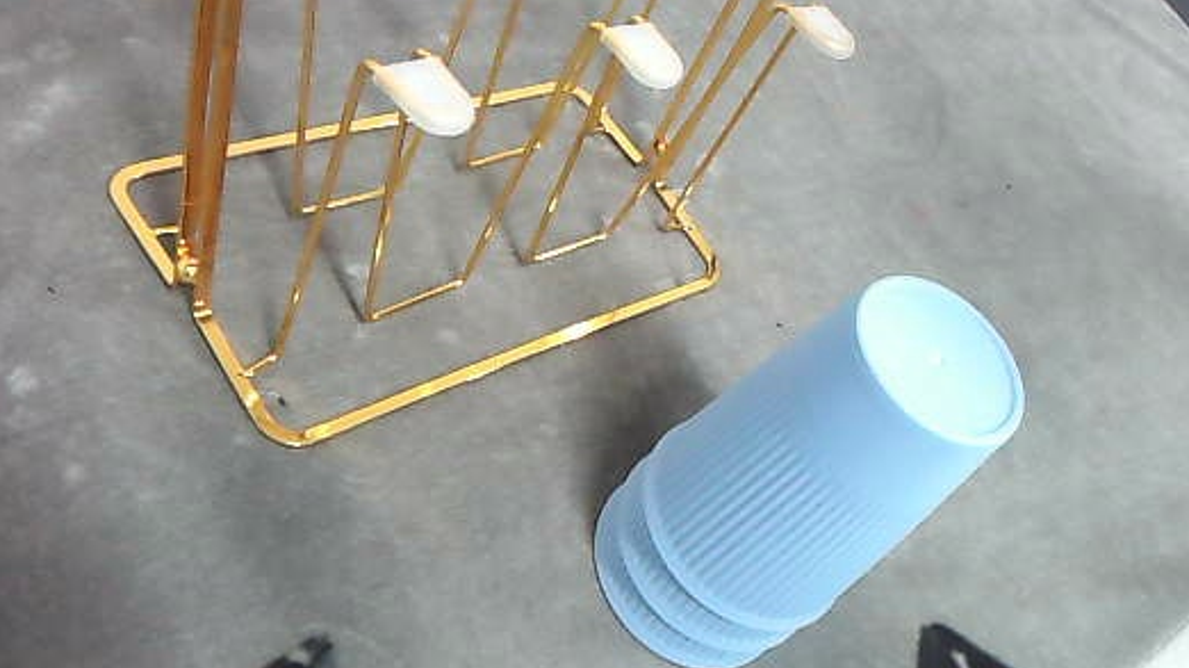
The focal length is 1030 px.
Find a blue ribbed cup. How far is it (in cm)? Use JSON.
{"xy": [798, 479], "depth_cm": 29.6}
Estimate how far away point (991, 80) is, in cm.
70.2
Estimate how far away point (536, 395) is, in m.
0.41
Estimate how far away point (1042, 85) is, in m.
0.73
